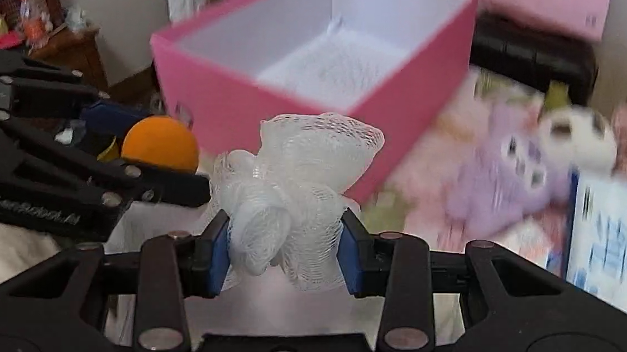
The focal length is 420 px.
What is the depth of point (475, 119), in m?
0.400
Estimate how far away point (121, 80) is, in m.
1.658
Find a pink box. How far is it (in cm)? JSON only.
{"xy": [373, 43], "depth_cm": 53.0}
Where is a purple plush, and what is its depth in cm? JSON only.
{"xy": [510, 182], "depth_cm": 27.9}
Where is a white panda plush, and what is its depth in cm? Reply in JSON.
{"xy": [575, 136], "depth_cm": 28.1}
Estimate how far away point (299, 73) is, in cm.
48.7
